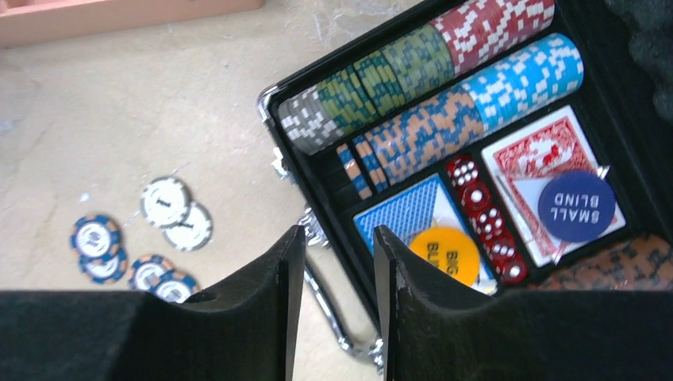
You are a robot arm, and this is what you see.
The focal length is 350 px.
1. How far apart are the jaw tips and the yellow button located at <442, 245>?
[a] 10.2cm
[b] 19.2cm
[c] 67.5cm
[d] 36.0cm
a
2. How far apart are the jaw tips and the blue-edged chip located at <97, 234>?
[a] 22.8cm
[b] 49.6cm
a
